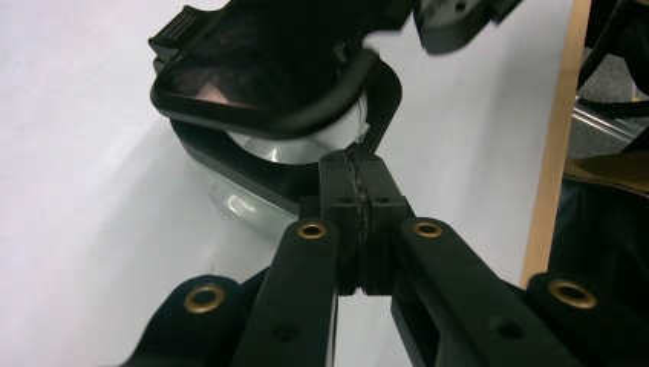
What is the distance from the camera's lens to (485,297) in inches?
2.13

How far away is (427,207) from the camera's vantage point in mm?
209

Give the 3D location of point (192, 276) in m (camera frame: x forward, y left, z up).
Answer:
(0.174, 0.070, -0.048)

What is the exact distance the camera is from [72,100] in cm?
20.4

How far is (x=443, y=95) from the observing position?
248 millimetres

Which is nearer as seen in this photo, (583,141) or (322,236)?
(322,236)

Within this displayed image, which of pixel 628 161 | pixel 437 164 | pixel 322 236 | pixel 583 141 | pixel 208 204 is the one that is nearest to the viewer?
pixel 322 236

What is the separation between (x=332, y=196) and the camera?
0.087m

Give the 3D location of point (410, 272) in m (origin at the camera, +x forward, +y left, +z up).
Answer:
(0.067, -0.017, -0.018)

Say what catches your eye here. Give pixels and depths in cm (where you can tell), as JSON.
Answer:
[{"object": "clear container", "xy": [253, 164]}, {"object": "white desk", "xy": [75, 190], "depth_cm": 18.3}]

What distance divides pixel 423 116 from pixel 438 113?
1.3 centimetres

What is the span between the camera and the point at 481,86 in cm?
25.7

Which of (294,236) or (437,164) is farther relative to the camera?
(437,164)

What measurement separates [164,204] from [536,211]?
0.233m

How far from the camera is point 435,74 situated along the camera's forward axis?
255 mm

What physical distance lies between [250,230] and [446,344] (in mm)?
147

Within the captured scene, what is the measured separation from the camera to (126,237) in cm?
17.7

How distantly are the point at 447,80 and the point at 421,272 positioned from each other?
228 millimetres
